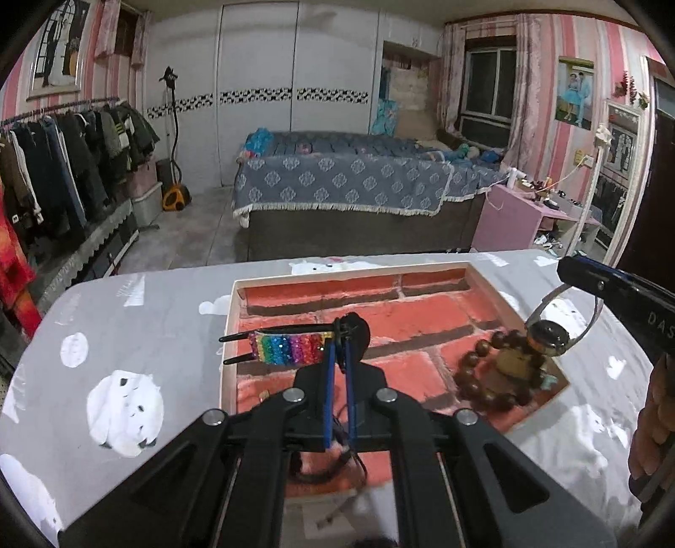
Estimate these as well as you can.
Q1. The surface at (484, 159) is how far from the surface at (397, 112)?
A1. Around 1.39 m.

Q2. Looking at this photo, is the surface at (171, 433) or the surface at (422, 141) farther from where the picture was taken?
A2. The surface at (422, 141).

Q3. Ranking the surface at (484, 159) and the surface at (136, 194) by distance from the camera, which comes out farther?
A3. The surface at (484, 159).

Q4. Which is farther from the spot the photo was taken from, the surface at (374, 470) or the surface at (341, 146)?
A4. The surface at (341, 146).

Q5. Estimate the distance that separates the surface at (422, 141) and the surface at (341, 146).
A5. Around 1.15 m.

